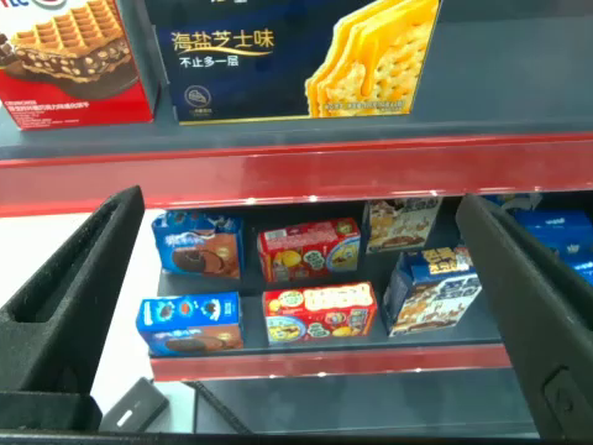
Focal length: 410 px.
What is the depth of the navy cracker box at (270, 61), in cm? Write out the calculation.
Real span ~ 12.7 cm
Opposite edges: (163, 61), (423, 61)
Span in pixels = 423 - 163 = 260 px
Distance from the camera = focal length * real span / span in pixels = 410 * 12.7 / 260 = 20.0 cm
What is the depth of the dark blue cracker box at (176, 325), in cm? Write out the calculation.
Real span ~ 11.7 cm
Opposite edges: (137, 328), (239, 321)
Span in pixels = sqrt((239 - 137)**2 + (328 - 321)**2) = 102 px
Distance from the camera = focal length * real span / span in pixels = 410 * 11.7 / 102 = 47.0 cm
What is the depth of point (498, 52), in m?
0.268
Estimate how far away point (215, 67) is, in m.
0.199
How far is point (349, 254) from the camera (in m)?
0.509
